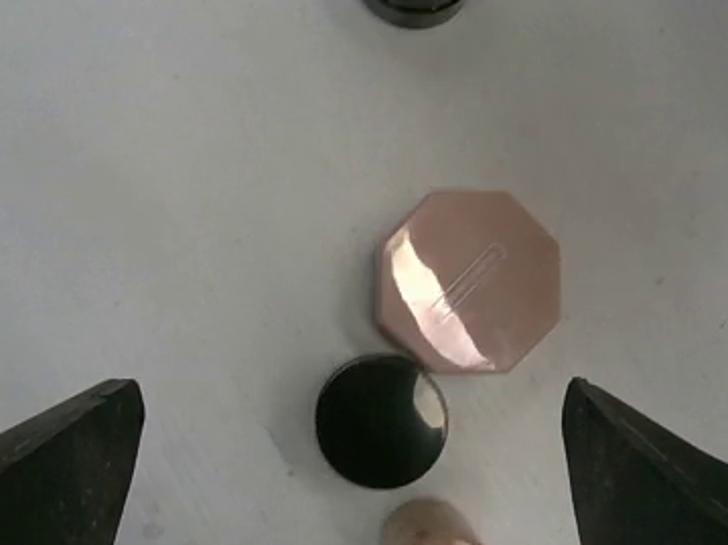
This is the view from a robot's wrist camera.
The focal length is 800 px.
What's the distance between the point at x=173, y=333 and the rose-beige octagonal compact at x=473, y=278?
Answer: about 11.1 centimeters
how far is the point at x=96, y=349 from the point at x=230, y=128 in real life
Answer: about 9.4 centimeters
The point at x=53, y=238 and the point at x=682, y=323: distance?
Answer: about 23.7 centimeters
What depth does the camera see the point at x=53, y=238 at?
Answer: about 29.0 centimeters
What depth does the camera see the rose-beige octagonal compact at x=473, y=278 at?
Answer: about 26.9 centimeters
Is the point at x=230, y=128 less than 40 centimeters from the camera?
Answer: yes
